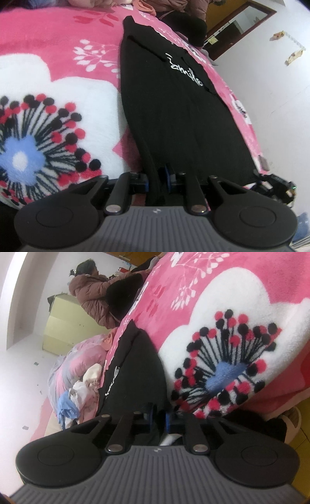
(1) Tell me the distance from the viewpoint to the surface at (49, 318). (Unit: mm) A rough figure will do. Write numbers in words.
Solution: One thousand seven hundred sixty-eight millimetres.
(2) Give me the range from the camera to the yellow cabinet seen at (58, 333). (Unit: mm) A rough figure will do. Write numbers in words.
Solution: One thousand nine hundred fifty-one millimetres.
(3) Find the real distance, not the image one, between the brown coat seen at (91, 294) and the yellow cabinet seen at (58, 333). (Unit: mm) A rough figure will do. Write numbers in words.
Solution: One thousand five hundred eighty millimetres.
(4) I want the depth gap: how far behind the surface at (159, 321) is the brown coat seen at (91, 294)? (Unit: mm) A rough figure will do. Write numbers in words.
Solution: Six hundred seventeen millimetres.
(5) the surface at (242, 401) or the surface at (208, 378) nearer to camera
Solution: The surface at (242, 401).
